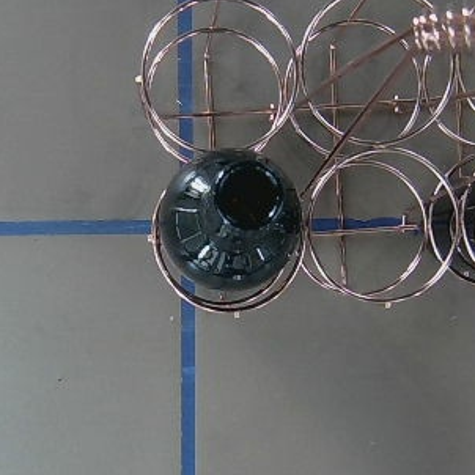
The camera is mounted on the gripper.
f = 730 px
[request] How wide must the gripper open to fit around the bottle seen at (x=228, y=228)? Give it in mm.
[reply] 70 millimetres
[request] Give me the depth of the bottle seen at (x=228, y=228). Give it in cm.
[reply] 26.5 centimetres
